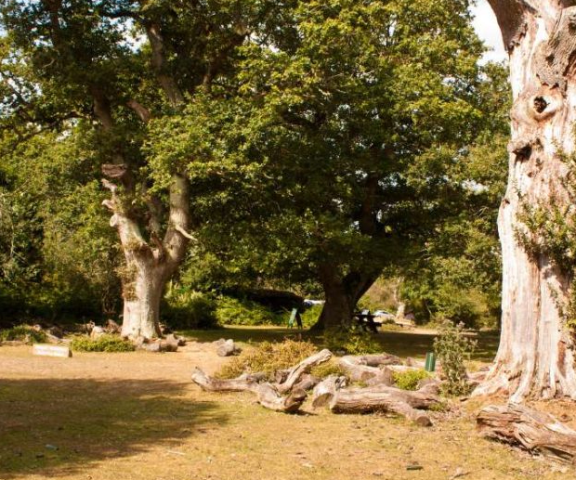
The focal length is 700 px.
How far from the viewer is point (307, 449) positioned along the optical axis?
9.59m

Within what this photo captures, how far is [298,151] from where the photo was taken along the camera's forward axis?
22.9m

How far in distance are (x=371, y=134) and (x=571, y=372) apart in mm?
13468

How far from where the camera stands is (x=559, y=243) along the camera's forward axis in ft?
40.9

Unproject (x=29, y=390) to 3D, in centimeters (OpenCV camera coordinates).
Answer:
(-503, 293, 1365)

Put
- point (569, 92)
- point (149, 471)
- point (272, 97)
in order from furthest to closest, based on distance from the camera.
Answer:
1. point (272, 97)
2. point (569, 92)
3. point (149, 471)

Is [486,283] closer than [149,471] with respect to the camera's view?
No

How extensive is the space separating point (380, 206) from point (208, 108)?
9.31 metres

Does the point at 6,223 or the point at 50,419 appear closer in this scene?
the point at 50,419

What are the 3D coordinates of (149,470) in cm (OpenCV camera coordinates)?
(-163, 271, 820)

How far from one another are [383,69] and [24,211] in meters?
14.4

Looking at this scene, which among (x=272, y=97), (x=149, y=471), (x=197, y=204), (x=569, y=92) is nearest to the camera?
(x=149, y=471)

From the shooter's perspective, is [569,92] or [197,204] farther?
[197,204]

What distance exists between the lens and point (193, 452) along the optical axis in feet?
30.2

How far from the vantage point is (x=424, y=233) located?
27.4m

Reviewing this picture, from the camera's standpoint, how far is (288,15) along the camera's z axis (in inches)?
884

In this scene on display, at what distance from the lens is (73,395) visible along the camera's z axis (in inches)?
529

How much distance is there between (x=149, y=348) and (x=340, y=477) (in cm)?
1508

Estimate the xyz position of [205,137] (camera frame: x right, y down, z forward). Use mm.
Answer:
(-2396, -2981, 20457)

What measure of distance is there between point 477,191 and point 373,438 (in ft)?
53.5

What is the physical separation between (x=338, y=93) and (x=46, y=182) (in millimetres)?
12089

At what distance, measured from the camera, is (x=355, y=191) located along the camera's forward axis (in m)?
25.1

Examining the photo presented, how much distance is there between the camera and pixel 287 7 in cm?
2256
